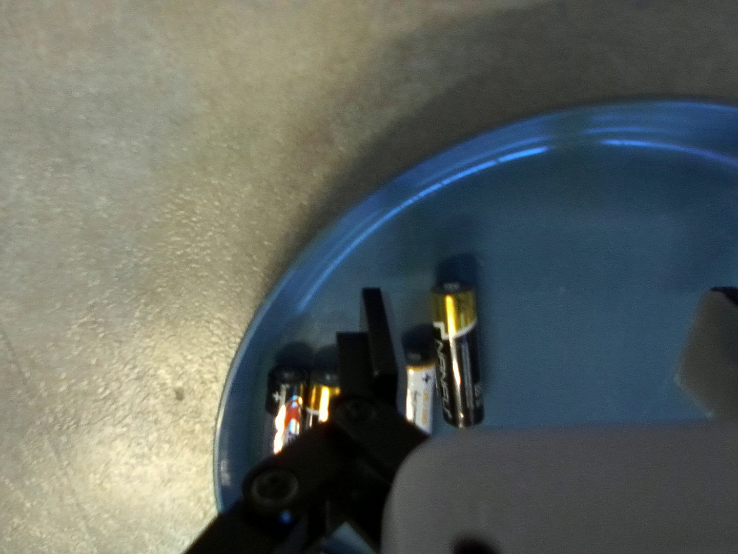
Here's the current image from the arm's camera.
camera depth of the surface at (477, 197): 6.8 in.
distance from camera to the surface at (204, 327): 7.4 in.
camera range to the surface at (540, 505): 2.8 in.
